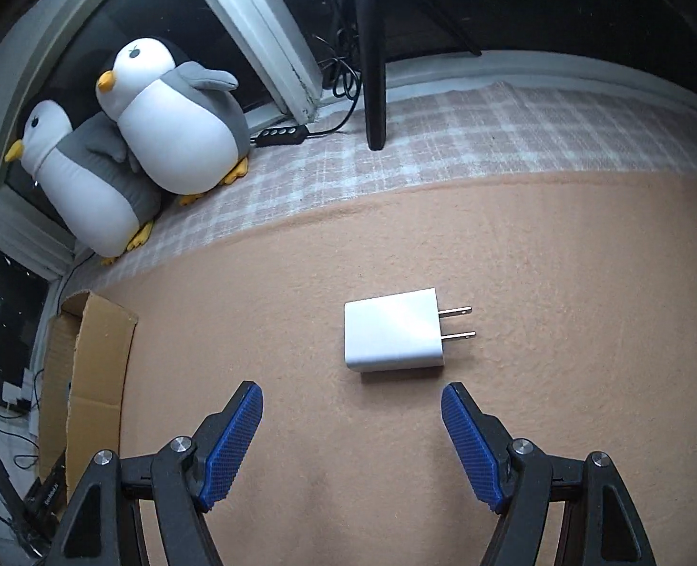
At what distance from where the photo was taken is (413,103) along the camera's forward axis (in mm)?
257

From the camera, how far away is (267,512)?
0.13 metres

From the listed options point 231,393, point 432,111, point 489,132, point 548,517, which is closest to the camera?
point 548,517

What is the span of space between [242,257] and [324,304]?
3.61 inches

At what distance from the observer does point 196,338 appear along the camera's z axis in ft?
0.68

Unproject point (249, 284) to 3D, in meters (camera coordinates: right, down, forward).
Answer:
(-0.073, 0.000, 0.211)

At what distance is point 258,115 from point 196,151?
122mm

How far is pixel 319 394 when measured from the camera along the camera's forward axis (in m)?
0.16

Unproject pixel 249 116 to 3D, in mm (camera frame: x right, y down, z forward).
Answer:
(-130, -222, 329)

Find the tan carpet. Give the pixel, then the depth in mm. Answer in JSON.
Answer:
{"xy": [563, 273], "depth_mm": 137}

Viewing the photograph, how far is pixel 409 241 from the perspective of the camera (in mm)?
181

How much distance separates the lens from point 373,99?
0.675ft

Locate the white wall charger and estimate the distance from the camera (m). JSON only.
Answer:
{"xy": [392, 329], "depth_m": 0.134}

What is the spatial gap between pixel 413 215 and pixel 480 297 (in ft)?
0.23

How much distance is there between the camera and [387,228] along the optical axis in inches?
7.51

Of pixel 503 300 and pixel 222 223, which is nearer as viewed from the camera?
pixel 503 300

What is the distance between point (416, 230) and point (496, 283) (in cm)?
6.0

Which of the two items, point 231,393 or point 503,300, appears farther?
point 231,393

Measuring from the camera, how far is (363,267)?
7.25 inches
